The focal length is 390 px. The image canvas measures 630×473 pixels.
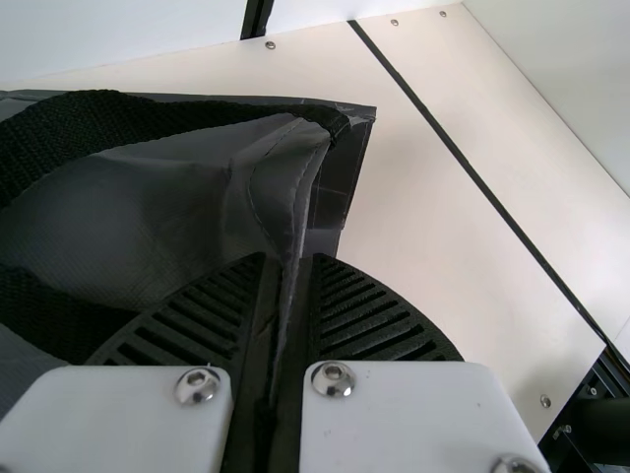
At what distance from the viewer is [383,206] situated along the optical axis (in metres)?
0.468

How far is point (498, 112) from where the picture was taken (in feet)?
2.094

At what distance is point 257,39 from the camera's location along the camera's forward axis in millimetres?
514

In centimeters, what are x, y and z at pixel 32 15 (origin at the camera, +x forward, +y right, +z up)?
(33.9, -25.1, 19.2)

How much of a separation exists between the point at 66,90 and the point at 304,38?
31.6 centimetres

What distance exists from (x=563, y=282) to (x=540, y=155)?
0.225 metres

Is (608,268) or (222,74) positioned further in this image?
(608,268)

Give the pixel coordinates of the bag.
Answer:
(162, 197)

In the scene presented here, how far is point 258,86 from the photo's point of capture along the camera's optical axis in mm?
481

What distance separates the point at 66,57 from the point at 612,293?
75.1cm

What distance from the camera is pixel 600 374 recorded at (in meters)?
0.482

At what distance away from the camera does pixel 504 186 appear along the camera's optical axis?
1.843 ft

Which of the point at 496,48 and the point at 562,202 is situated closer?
the point at 562,202

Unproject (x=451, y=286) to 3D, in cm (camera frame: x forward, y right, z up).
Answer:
(45.2, 16.1, -6.6)

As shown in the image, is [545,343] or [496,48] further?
[496,48]

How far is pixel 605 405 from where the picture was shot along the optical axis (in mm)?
426

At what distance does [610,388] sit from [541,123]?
1.419 ft

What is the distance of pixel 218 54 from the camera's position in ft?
1.572
